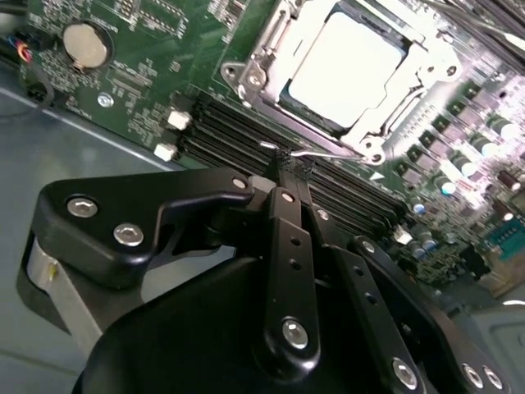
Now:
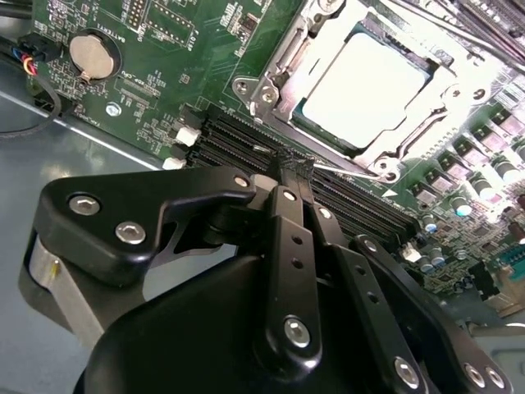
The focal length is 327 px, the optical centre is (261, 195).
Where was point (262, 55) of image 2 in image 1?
[248, 40]
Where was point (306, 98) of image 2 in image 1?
[291, 79]
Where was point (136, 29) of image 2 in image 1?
[128, 19]
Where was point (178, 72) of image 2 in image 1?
[168, 60]
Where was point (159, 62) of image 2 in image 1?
[150, 51]
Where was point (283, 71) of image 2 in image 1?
[269, 53]
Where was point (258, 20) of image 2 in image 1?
[244, 6]
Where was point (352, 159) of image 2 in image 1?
[338, 140]
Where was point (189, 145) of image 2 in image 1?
[180, 129]
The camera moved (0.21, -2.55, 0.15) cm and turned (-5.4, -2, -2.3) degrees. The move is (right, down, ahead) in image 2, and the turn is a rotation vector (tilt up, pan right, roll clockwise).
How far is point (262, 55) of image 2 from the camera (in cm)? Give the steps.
Same point in image 1: (248, 40)
Lens distortion: small
With the camera's turn undone = (248, 40) rotated by (5.4, 2, 2.3) degrees = (266, 0)
Shift in y = 0 - 55 = -55 px
Pixels from centre = 0 - 195 = -195 px
Depth = (focal length * move down - pixels from centre * move ahead) / shift = (327 * (-2.55) - (-195) * 0.15) / (-55) = (-833.85 - (-29.25)) / (-55) = -804.6 / (-55) = 14.6 cm
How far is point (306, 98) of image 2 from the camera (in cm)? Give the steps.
Same point in image 1: (291, 79)
Lens distortion: small
With the camera's turn undone = (291, 79) rotated by (5.4, 2, 2.3) degrees = (309, 44)
Shift in y = 44 - 98 = -54 px
Pixels from centre = 44 - 195 = -151 px
Depth = (focal length * move down - pixels from centre * move ahead) / shift = (327 * (-2.55) - (-151) * 0.15) / (-54) = (-833.85 - (-22.65)) / (-54) = -811.2 / (-54) = 15.0 cm
